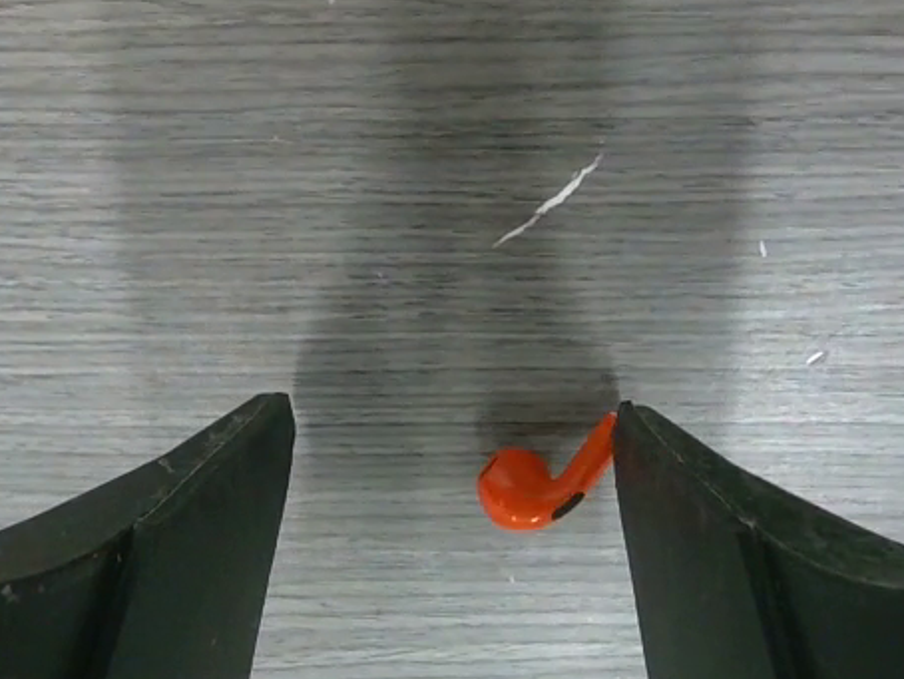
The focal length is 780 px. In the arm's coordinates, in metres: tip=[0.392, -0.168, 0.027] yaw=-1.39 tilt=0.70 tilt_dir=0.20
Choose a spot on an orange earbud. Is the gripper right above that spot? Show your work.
Orange earbud: at (524, 500)
Where the gripper would land: (450, 402)
Error right in the image: about 0.014 m
Error up in the image: about -0.017 m
Image right, in the arm's axes = (cos(yaw), sin(yaw)) = (cos(-1.39), sin(-1.39)) = (0.180, -0.984)
Image up, in the arm's axes = (-sin(yaw), cos(yaw)) = (0.984, 0.180)
Move = error right * image right + error up * image up = 0.014 * (0.180, -0.984) + (-0.017) * (0.984, 0.180) = (-0.014, -0.017) m
Target = tip + move = (0.392, -0.168) + (-0.014, -0.017) = (0.378, -0.185) m
Length of the move = sqrt((-0.014)^2 + (-0.017)^2) = 0.022 m
Lined up (within 0.02 m)? 0.022 >= 0.02, so no
